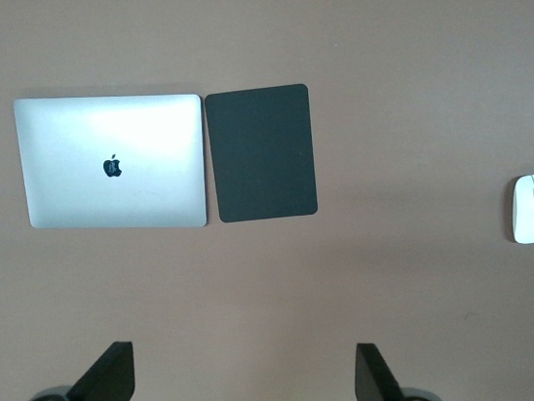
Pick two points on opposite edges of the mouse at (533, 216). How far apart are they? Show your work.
True span ≈ 11.1 cm
Opposite edges: (533, 175), (533, 242)
Apparent span = 242 − 175 = 67 px
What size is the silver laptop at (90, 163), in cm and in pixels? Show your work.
True span ≈ 30.5 cm
Opposite edges: (23, 165), (203, 160)
Apparent span = √((203 − 23)² + (165 − 160)²) = 180 px
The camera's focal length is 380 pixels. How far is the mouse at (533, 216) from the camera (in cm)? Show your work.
Distance = focal length × true span / apparent span = 380 × 11.1 / 67 = 63.0 cm
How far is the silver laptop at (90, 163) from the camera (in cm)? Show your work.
Distance = focal length × true span / apparent span = 380 × 30.5 / 180 = 64.4 cm
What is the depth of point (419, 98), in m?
0.59
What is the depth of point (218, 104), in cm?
60.0
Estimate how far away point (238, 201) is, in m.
0.63
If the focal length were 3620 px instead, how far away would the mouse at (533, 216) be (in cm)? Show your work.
Distance = focal length × true span / apparent span = 3620 × 11.1 / 67 = 599.7 cm
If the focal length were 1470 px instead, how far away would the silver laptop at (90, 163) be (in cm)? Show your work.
Distance = focal length × true span / apparent span = 1470 × 30.5 / 180 = 249.1 cm
